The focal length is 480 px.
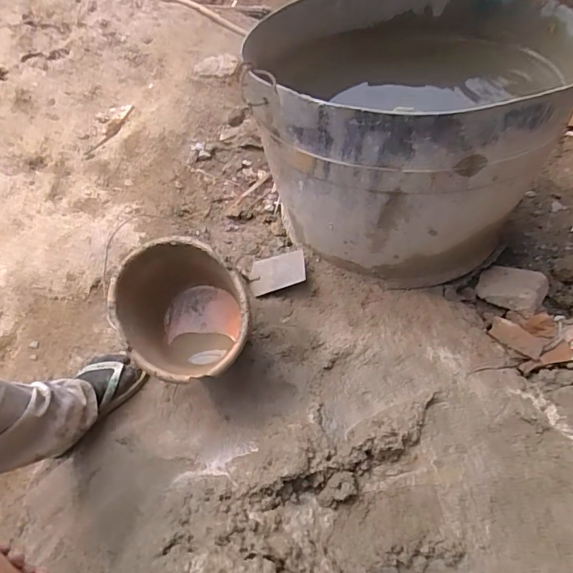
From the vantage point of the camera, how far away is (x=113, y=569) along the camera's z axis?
2.738ft

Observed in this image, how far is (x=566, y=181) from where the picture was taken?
1.303 meters

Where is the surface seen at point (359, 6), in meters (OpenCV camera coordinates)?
(0.157, -0.604, 1.069)

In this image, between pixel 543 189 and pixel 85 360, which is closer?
pixel 85 360

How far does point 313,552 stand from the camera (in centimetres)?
82.9

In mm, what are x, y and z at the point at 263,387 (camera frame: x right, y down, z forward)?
(-50, 217, 1024)

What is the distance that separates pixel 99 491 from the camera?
0.935 m

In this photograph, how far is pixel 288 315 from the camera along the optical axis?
1072mm

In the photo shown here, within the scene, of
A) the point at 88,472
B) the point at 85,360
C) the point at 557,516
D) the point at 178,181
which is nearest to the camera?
the point at 557,516

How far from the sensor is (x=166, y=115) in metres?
1.409

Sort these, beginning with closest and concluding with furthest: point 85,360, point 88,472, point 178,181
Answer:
1. point 88,472
2. point 85,360
3. point 178,181

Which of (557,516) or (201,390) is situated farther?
(201,390)

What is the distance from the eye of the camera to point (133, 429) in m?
0.995

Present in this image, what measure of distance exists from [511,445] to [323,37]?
36.96 inches

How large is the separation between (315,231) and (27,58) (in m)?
1.153

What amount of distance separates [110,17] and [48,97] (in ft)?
1.317

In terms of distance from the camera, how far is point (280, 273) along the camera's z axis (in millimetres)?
1067

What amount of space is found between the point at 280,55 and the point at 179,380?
2.489ft

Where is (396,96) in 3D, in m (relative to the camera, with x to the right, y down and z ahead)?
(0.255, -0.441, 1.147)

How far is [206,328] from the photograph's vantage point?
1.068 m

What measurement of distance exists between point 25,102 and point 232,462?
121.6 cm

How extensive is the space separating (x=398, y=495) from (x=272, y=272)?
52.1cm

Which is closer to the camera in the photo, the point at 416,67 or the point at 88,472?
the point at 88,472
